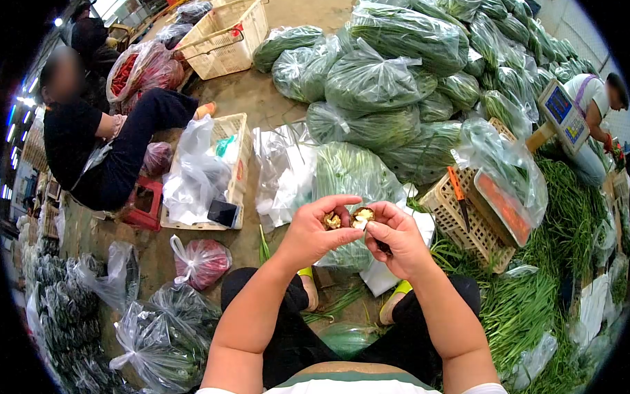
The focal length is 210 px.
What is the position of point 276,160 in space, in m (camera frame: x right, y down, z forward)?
(-0.163, -0.152, 0.870)

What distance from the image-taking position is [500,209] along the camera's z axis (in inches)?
17.45

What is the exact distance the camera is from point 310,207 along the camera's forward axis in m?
0.261

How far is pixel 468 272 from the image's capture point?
1.875 feet

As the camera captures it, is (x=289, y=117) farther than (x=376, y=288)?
Yes

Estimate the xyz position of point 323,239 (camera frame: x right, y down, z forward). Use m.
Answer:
(0.010, 0.051, 0.250)

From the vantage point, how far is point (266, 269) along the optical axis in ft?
0.843

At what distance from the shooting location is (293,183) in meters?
0.776

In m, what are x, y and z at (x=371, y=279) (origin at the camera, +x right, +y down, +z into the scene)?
(0.189, 0.277, 0.656)

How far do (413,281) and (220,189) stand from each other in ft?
2.132

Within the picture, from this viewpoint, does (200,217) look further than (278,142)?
No

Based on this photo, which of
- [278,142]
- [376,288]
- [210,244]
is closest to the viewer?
[376,288]

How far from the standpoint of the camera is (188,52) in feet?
2.851

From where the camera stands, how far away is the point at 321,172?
2.173 feet

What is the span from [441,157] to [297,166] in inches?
21.66

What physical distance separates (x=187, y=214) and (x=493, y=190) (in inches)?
40.88

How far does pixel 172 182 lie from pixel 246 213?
33.3cm

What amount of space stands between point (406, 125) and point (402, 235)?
1.712 ft

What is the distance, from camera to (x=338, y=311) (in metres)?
0.660

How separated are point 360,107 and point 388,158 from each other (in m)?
0.216

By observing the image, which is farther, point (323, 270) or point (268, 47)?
point (268, 47)

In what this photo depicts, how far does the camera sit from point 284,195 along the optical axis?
0.731 m

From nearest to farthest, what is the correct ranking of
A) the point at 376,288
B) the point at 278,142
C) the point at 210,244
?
the point at 376,288, the point at 210,244, the point at 278,142
